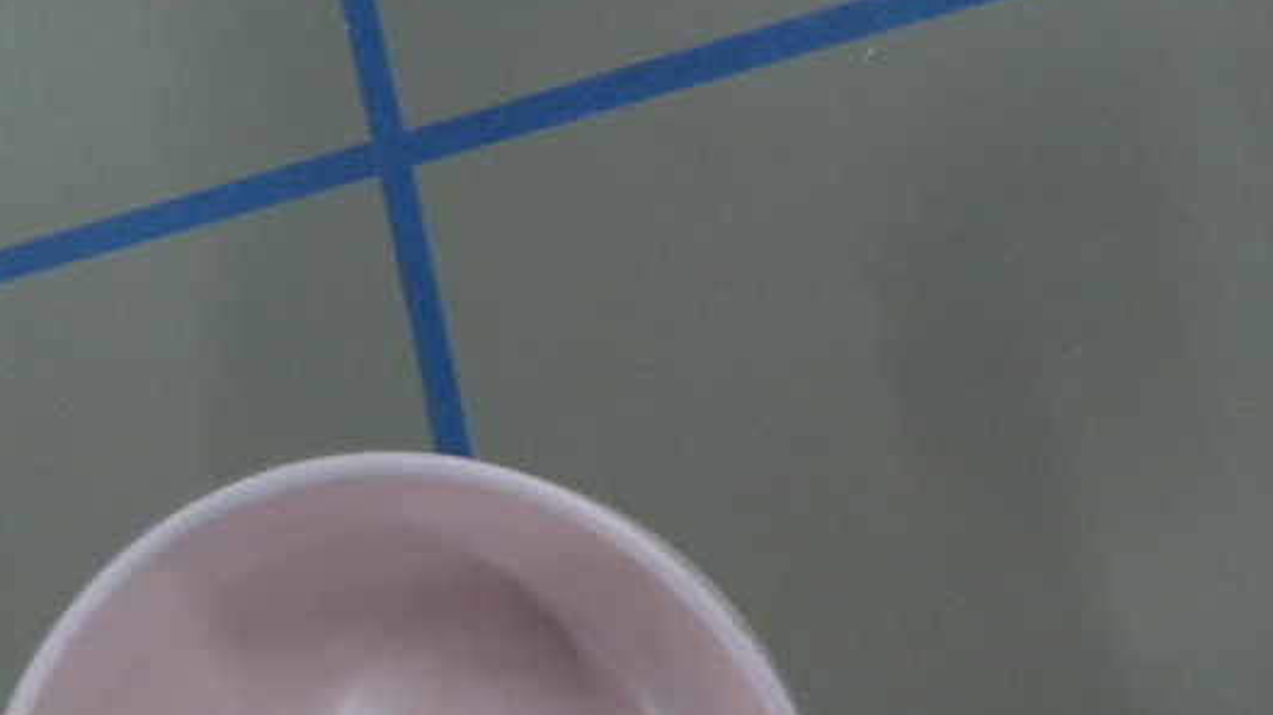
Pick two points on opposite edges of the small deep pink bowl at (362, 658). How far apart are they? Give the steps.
Real size ≈ 11.1 cm
Edges: (35, 658), (767, 658)
Size in pixels = 767 − 35 = 732 px
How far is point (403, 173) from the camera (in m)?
0.299
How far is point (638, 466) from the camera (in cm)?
28.1
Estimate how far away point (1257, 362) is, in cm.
25.3
